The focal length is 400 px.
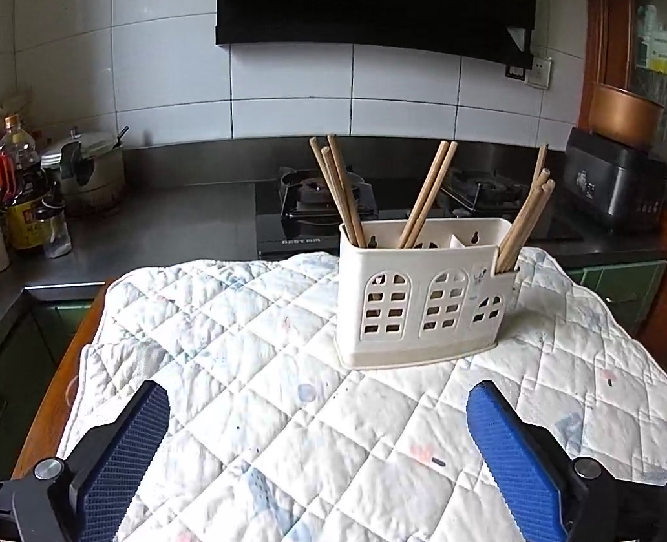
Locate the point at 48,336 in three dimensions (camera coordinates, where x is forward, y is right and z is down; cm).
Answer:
(61.3, -54.5, 12.4)

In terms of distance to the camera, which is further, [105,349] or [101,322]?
[101,322]

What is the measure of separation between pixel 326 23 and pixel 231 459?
3.166 feet

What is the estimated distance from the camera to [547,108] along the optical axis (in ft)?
3.729

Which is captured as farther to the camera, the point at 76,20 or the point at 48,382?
the point at 76,20

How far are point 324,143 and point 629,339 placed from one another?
88.5 cm

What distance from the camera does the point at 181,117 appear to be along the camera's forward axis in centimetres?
97.3

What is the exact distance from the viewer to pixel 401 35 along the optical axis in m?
0.905

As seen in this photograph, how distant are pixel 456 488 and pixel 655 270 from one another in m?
0.992

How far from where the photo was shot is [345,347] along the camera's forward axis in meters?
0.414

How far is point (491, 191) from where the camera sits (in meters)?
0.909

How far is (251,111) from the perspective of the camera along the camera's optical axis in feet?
3.297

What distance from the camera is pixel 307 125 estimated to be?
1.055m

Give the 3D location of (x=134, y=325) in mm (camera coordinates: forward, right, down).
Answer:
(458, -252, 69)

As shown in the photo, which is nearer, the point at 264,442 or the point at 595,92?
the point at 264,442

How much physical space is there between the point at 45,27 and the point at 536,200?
4.054ft

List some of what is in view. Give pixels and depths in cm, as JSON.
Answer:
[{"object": "white plastic utensil holder", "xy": [426, 297], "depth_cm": 38.2}, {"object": "quilted white cloth", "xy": [313, 470], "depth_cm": 30.3}]

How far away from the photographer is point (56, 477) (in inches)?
2.35
